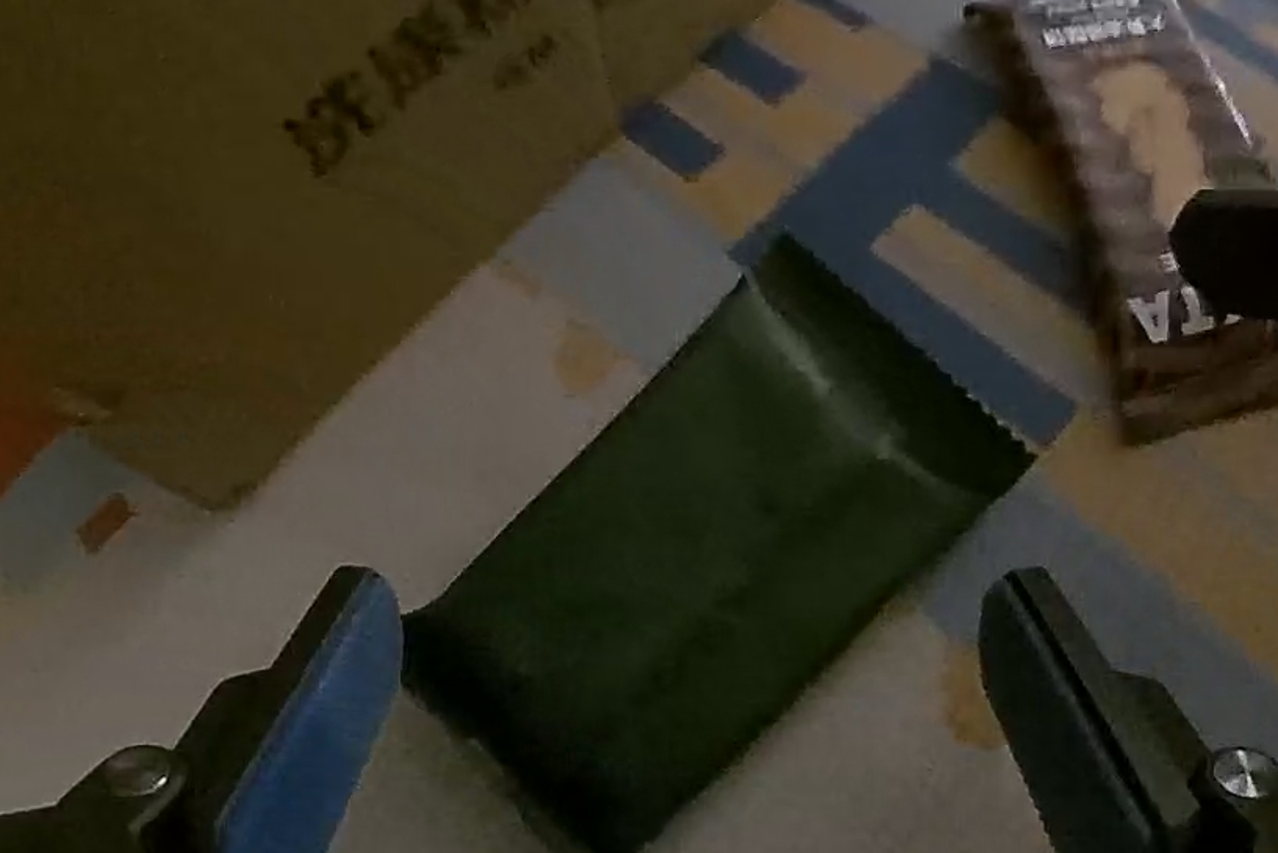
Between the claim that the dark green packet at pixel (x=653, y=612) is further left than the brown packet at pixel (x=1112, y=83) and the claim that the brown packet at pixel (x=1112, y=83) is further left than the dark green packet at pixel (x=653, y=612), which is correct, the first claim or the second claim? the first claim
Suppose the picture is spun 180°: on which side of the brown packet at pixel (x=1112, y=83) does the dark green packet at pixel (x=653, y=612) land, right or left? right
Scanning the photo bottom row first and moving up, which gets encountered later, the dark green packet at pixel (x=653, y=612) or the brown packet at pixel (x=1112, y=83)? the brown packet
